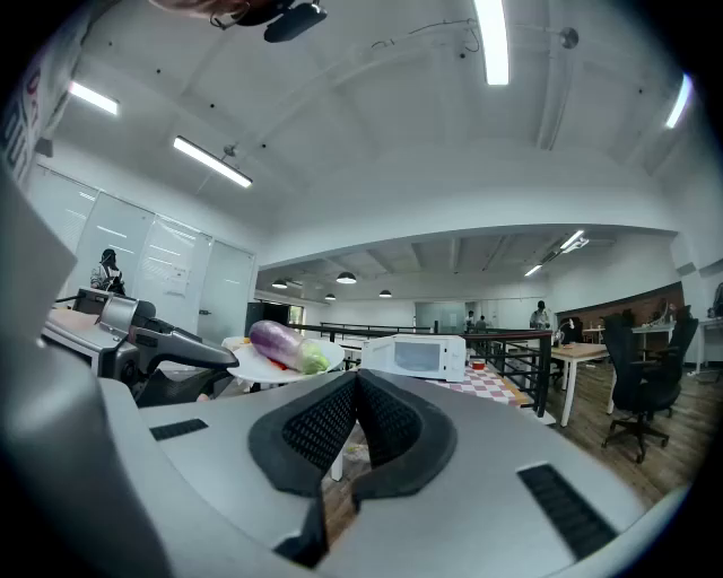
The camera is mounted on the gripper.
Give an estimate of the distance between the surface at column 241, row 271 and the surface at column 324, row 219.
1. 3.10 metres
2. 1.95 metres
3. 4.93 metres
2. 1.95 metres
Please report the distance between the lens and the surface at column 235, row 276.
1. 1.40 metres
2. 0.69 metres
3. 0.34 metres
4. 2.85 metres
4. 2.85 metres
how far apart the surface at column 427, row 200 and the surface at column 440, row 217
1. 0.51 metres
2. 0.21 metres
3. 0.33 metres
3. 0.33 metres
between the surface at column 238, row 189 and the surface at column 440, row 217 which is further from camera
1. the surface at column 238, row 189
2. the surface at column 440, row 217
1. the surface at column 238, row 189
Estimate the extra distance from the camera to the surface at column 324, row 219 compared with the surface at column 427, row 200.
1. 1.50 metres
2. 0.72 metres
2. 0.72 metres
